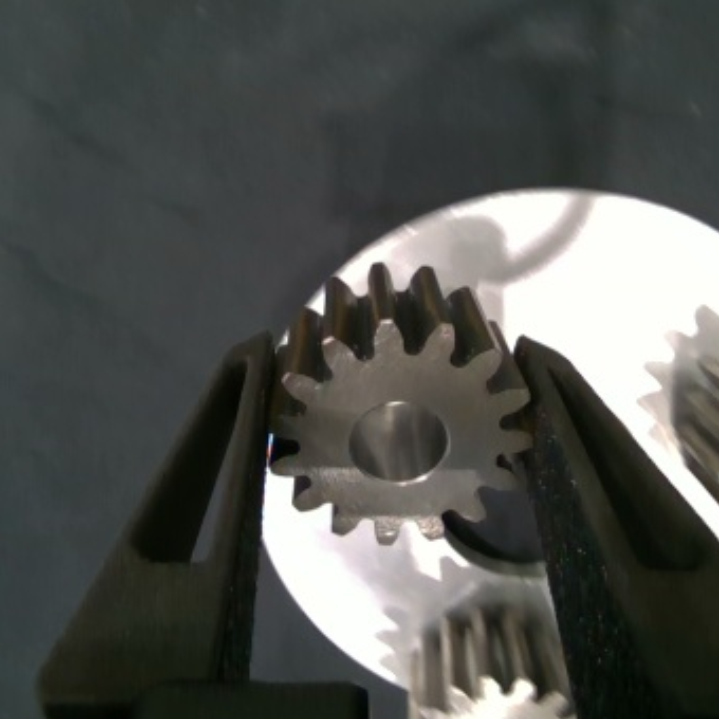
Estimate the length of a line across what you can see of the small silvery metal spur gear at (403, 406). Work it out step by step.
True span ≈ 4.5 cm
Opposite edges: (398, 532), (408, 287)
Span in the image = √((408 - 398)² + (532 - 287)²) = 245 px
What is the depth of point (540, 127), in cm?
14.4
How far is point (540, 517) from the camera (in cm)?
10.7
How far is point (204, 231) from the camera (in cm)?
15.7
